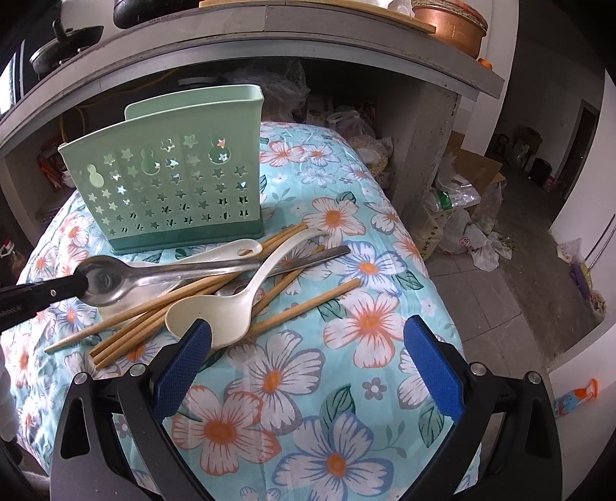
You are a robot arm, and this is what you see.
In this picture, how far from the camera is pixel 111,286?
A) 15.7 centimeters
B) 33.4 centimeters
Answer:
A
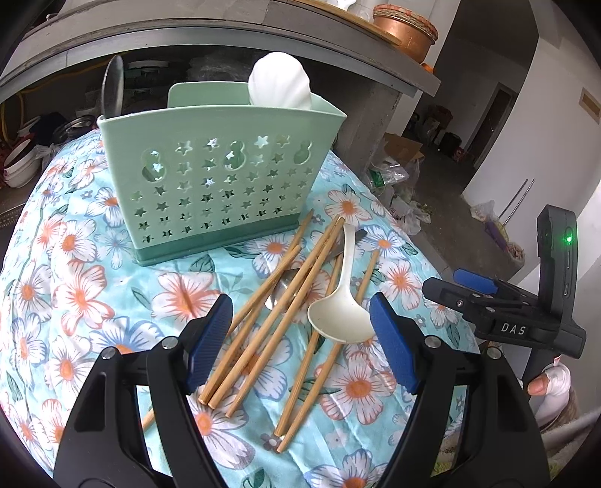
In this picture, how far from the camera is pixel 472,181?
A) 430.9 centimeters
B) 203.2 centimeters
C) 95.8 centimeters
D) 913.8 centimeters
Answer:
B
